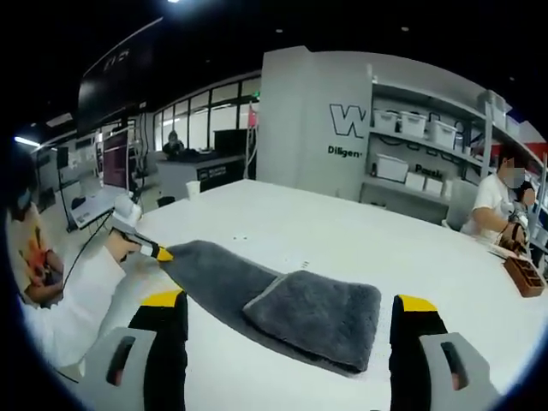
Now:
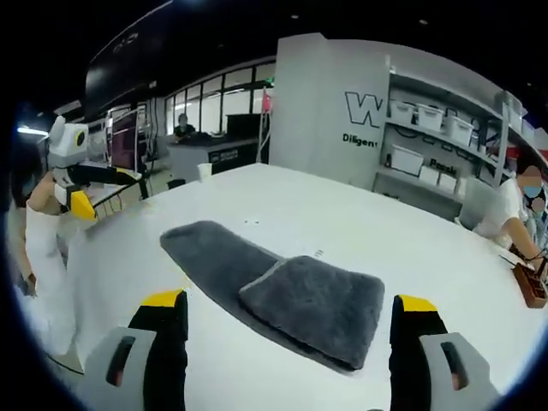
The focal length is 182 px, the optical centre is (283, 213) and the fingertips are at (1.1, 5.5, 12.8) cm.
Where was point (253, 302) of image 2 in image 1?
[258, 318]
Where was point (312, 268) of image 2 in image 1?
[311, 282]
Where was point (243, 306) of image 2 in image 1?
[249, 322]
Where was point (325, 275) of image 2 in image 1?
[324, 288]
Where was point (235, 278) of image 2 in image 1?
[237, 296]
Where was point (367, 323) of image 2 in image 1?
[367, 328]
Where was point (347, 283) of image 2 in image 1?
[345, 294]
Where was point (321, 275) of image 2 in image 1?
[320, 288]
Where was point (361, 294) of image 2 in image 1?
[359, 302]
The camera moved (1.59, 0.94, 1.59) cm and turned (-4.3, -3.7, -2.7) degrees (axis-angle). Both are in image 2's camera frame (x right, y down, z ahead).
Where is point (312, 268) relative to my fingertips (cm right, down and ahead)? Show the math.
In image 1: (311, 282)
Lens distortion: small
Corrected for the turn = (311, 282) rotated by (4.3, 3.7, 2.7) degrees = (319, 269)
Disparity in x = 319 - 312 = 7 px, too small to triangulate
Depth by eye: about 34.1 cm
Right of the camera: about 5.7 cm
Down from the camera: about 10.7 cm
From the fingertips = (right, down, depth) - fingertips = (5.7, 10.7, 34.1) - (1.1, 5.5, 12.8) = (4.6, 5.2, 21.3) cm
Between the fingers? no
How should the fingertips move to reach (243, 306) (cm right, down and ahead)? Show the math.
In image 1: (249, 322)
Lens distortion: too large to triangulate
Depth by eye: about 27.5 cm
Right of the camera: about -6.8 cm
Down from the camera: about 15.7 cm
From the fingertips = (right, down, depth) - fingertips = (-6.8, 15.7, 27.5) - (1.1, 5.5, 12.8) = (-7.9, 10.2, 14.7) cm
Between the fingers? no
